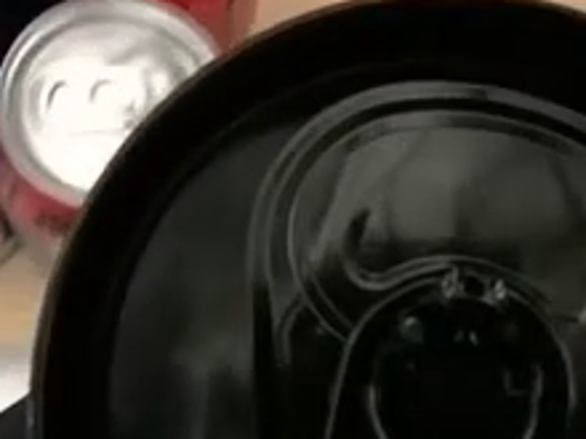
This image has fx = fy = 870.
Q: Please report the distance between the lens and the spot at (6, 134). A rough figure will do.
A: about 19 centimeters
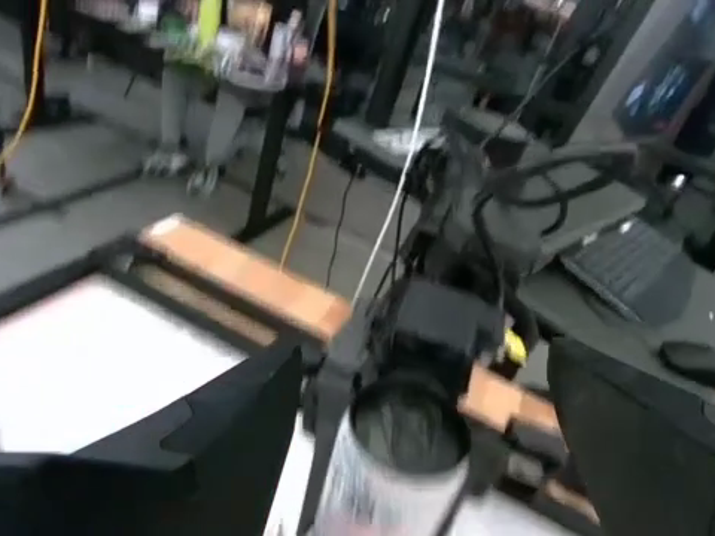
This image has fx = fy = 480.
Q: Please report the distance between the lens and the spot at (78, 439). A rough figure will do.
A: about 41 centimeters
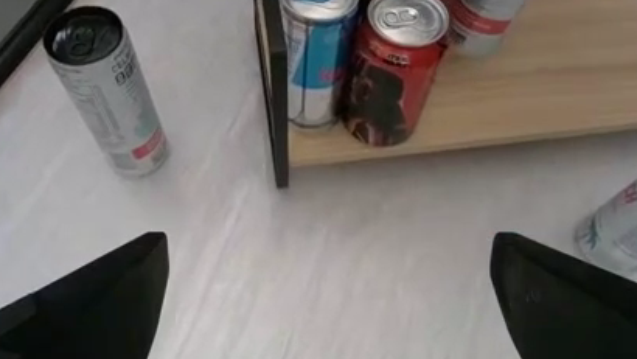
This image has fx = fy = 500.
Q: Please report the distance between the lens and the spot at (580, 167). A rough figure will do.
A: about 49 centimeters
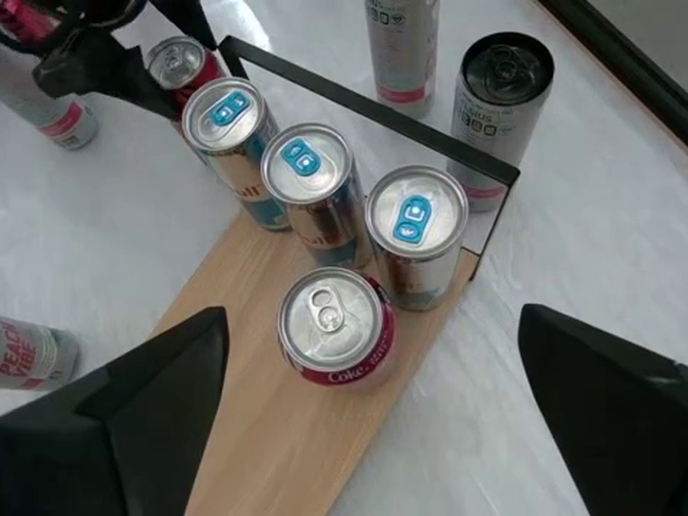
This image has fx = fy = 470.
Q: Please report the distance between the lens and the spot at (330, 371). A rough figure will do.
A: about 23 centimeters
